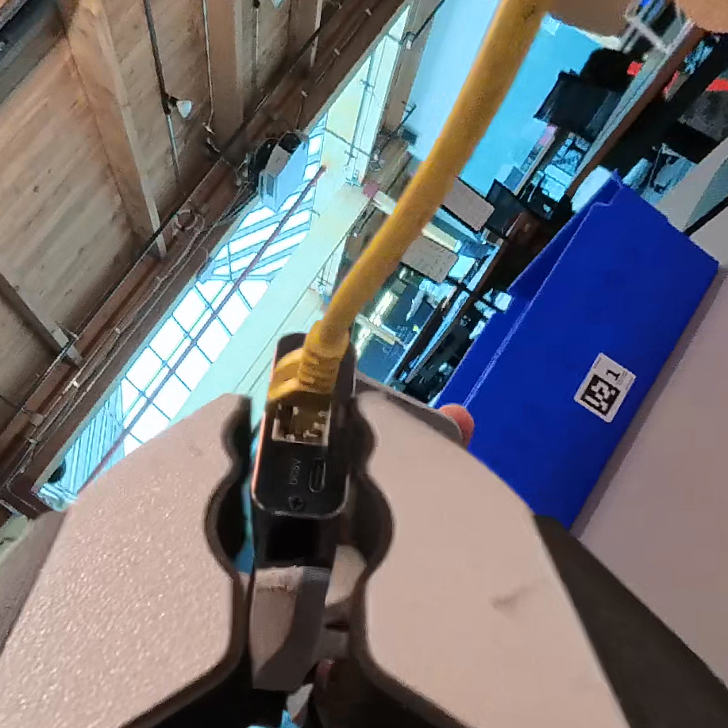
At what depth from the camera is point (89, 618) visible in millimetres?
70

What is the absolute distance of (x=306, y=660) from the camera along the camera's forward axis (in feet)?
0.474

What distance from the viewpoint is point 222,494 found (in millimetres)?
94

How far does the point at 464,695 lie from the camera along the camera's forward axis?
0.066 metres

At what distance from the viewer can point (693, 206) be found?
2.310 feet
